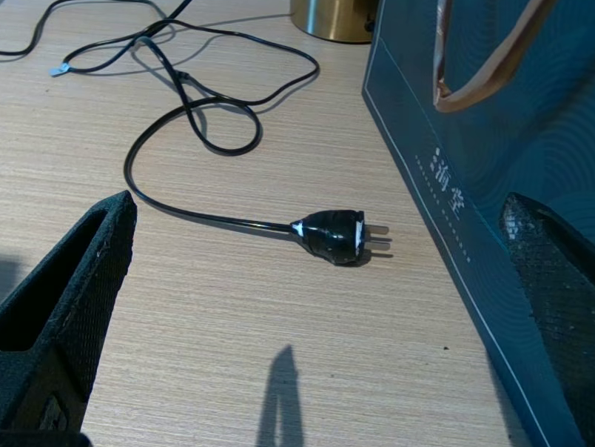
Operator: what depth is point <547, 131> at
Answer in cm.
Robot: roughly 20.5 cm
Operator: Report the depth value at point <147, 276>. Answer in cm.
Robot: roughly 27.9 cm
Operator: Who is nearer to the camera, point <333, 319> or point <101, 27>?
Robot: point <333, 319>
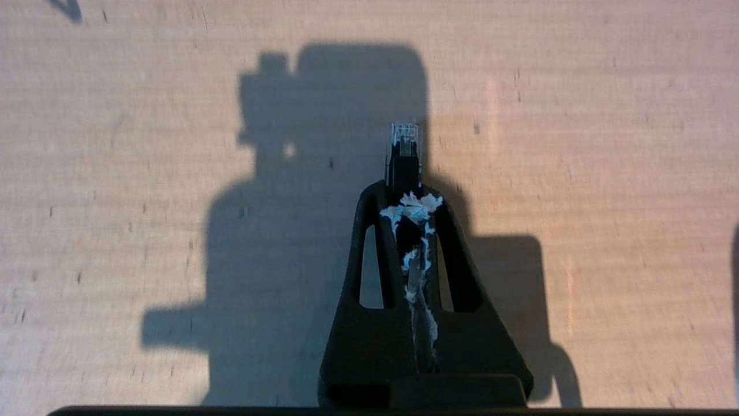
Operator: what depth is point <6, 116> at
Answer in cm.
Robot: roughly 13.6 cm
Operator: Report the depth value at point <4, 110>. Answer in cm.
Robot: roughly 13.6 cm
